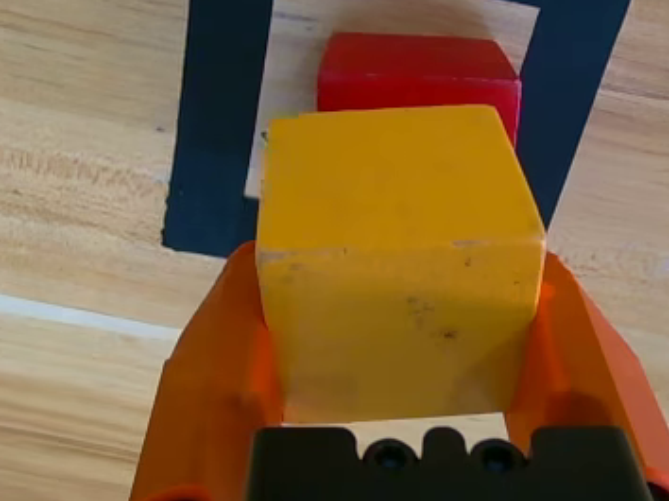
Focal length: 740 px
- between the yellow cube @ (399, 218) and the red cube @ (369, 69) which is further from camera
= red cube
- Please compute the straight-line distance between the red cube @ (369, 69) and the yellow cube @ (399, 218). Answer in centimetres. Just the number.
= 4.5
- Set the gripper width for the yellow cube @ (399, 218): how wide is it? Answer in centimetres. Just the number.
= 4.2
